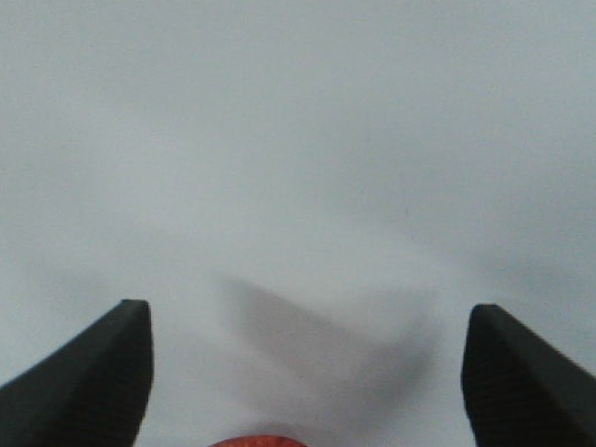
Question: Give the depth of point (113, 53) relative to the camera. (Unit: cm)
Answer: Approx. 15.2 cm.

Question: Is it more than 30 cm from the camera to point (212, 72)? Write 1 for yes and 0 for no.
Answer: 0

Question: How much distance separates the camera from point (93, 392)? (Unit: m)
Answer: Approx. 0.087 m.

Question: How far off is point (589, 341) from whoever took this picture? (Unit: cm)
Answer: Approx. 15.8 cm.

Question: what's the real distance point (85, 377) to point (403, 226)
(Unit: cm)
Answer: Approx. 9.5 cm.

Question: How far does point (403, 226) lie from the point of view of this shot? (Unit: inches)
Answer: Approx. 6.1 in.

